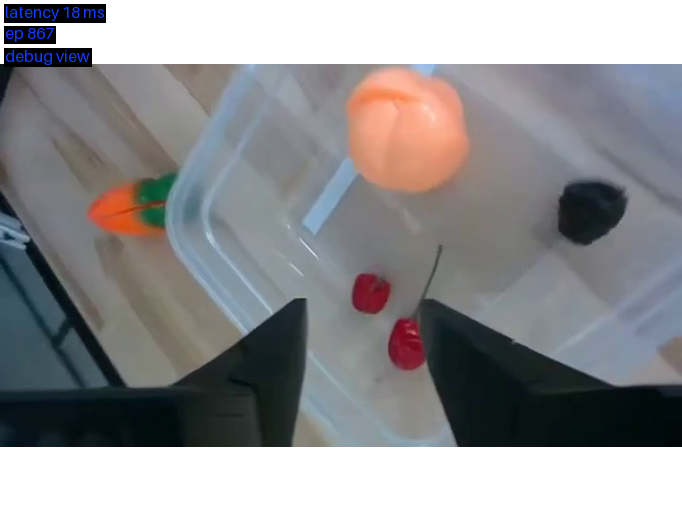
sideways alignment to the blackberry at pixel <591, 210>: 0.090 m to the right
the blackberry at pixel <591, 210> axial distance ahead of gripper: 0.040 m
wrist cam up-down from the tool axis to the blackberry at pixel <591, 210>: 0.024 m up
